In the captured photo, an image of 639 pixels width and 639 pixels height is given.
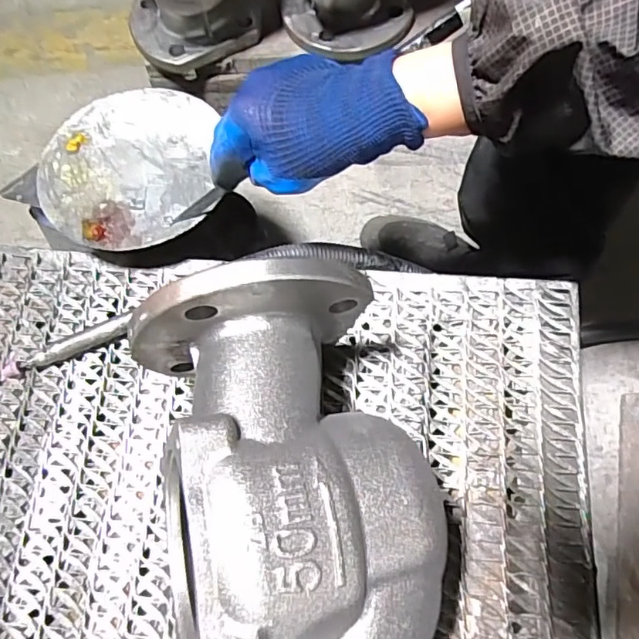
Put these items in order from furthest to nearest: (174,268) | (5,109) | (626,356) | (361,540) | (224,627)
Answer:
(5,109)
(626,356)
(174,268)
(361,540)
(224,627)

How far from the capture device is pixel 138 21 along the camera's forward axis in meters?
0.635

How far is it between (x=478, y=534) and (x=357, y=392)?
0.436 feet

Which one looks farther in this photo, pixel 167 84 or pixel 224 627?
pixel 167 84

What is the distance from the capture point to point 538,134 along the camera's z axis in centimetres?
31.4

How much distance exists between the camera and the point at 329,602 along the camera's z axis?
0.247 meters

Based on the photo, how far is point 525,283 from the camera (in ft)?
1.443

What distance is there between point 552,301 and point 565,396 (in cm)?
7.7

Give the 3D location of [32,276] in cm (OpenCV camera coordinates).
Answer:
(-25.2, -3.7, 47.2)

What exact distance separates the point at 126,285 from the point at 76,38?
0.587 metres

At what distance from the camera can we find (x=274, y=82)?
0.340m

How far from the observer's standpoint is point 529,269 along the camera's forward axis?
51.4cm

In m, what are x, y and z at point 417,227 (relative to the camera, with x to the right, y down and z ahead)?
(0.119, -0.113, 0.660)

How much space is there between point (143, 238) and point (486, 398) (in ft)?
0.982

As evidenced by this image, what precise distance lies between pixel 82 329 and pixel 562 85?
38.8cm

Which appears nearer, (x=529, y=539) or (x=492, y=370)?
(x=529, y=539)

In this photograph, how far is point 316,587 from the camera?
24.3cm

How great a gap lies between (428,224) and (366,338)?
27.5 cm

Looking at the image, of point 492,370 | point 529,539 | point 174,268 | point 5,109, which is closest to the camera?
point 529,539

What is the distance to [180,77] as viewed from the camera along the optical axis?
65.2 centimetres

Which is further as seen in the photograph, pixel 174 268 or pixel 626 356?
pixel 626 356

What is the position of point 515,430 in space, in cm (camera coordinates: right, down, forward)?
(14.8, 8.4, 40.7)

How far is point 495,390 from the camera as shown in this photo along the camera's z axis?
1.377ft
